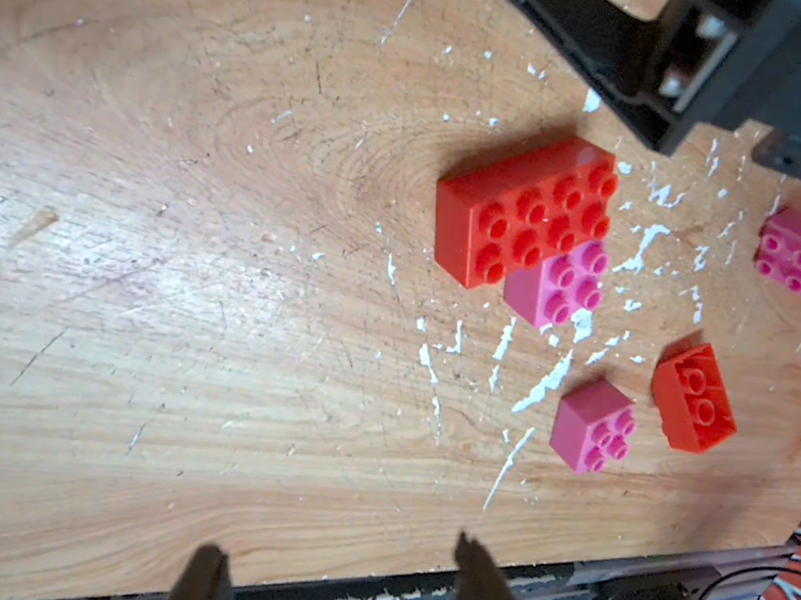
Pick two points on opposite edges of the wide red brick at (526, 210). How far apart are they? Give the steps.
True size: about 3.6 cm
Edges: (508, 158), (544, 262)
Apparent size = sqrt((544 - 508)^2 + (262 - 158)^2) = 110 px
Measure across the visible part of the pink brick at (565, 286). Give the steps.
True size: about 3.6 cm
Edges: (513, 309), (606, 269)
Apparent size = sqrt((606 - 513)^2 + (309 - 269)^2) = 101 px
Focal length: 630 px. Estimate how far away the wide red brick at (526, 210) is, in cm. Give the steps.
Distance = focal length * true size / apparent size = 630 * 3.6 / 110 = 20.6 cm
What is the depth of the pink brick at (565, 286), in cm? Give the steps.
Distance = focal length * true size / apparent size = 630 * 3.6 / 101 = 22.5 cm
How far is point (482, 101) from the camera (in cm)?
20.6
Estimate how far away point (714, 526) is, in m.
0.503
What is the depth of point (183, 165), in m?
0.167
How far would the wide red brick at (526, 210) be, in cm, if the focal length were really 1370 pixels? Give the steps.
Distance = focal length * true size / apparent size = 1370 * 3.6 / 110 = 44.8 cm
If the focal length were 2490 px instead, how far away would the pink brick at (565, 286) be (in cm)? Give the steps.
Distance = focal length * true size / apparent size = 2490 * 3.6 / 101 = 88.8 cm
